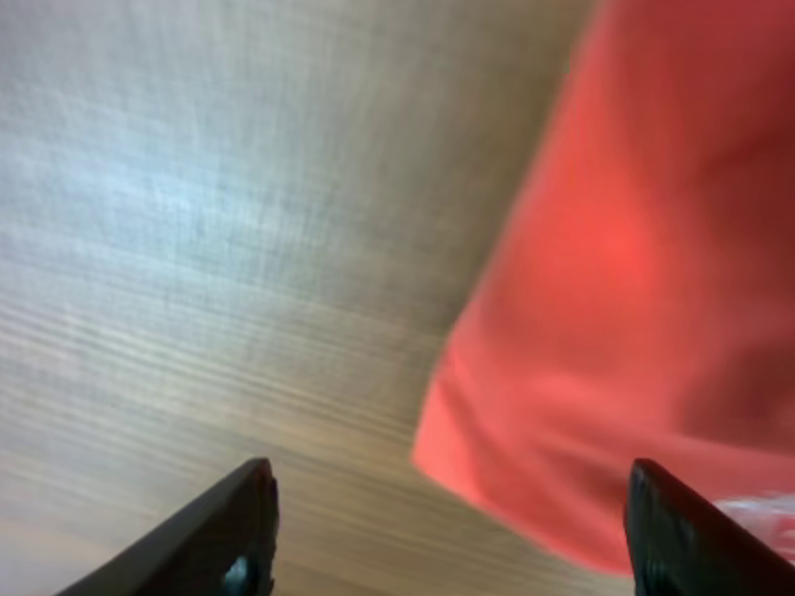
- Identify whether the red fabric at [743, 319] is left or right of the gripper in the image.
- Right.
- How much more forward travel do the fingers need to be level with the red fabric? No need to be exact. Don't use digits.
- Five centimetres.
